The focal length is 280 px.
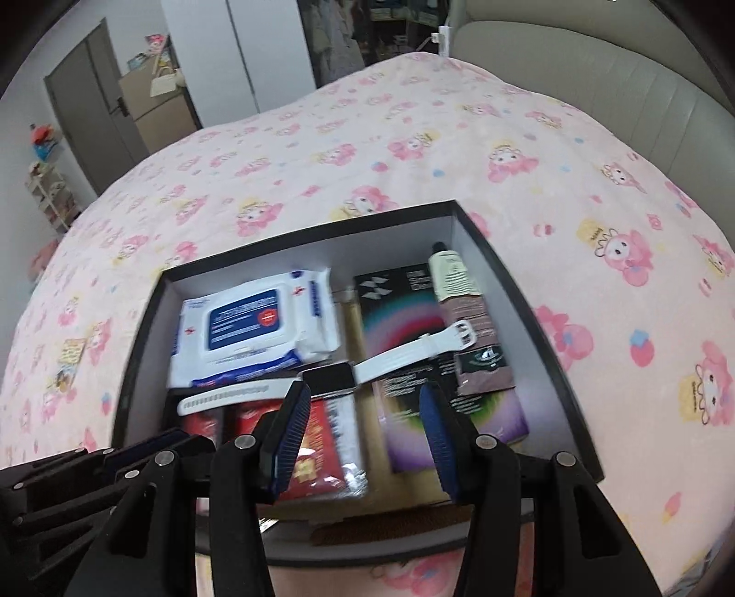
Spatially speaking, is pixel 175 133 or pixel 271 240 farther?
pixel 175 133

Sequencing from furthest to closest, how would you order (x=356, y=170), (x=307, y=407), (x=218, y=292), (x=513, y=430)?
(x=356, y=170), (x=218, y=292), (x=513, y=430), (x=307, y=407)

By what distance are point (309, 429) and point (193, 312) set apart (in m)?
0.164

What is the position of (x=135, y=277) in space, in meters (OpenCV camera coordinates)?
(-0.404, -0.065, 0.378)

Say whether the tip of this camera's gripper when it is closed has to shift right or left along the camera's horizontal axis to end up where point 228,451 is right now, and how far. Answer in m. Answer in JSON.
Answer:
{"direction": "left", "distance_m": 0.042}

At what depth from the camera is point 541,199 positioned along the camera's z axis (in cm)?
27.9

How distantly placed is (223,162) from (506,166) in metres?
0.648

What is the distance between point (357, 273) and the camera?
0.273m

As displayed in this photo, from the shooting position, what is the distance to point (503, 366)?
0.186 m

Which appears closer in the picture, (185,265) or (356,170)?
(185,265)

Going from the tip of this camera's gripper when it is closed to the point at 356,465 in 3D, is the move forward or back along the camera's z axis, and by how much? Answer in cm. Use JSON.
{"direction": "forward", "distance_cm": 4.2}

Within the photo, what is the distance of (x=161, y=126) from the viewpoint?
1240 mm

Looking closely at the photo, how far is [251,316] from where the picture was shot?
231 millimetres

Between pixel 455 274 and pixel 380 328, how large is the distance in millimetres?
80

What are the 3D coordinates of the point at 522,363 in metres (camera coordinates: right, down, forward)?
(0.108, 0.033, 0.169)

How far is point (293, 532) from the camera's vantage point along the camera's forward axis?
0.166 m

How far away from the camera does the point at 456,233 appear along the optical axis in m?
0.243

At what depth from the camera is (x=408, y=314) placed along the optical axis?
0.240m

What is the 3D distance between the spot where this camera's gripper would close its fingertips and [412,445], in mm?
76

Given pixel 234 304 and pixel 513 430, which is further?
pixel 234 304

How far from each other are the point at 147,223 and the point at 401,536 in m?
0.704

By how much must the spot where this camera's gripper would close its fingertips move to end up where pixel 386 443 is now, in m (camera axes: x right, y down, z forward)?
(0.014, 0.052, 0.050)

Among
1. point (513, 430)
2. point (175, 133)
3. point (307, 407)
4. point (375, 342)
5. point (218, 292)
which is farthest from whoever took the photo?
point (175, 133)

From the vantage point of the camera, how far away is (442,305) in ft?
0.728

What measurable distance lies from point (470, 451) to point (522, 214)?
30.7cm

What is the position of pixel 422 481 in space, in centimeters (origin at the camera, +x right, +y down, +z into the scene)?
(4.1, 11.7, 17.0)

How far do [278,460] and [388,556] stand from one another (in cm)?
10.3
